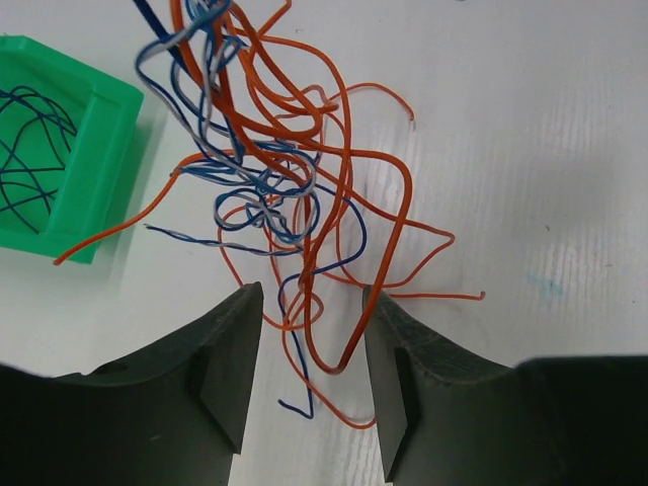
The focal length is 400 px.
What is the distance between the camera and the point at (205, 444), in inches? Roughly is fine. The point at (205, 444) has a depth from the camera of 3 inches.
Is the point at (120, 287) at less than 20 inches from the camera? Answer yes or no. yes
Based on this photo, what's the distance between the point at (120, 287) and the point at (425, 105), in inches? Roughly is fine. Between the point at (120, 287) and the point at (425, 105), the distance is 9 inches.
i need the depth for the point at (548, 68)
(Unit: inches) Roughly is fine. From where the picture was taken, the point at (548, 68) is about 8 inches away.
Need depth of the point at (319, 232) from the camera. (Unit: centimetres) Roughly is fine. The camera is separated from the point at (319, 232) by 23 centimetres.
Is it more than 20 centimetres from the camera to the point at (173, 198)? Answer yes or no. yes
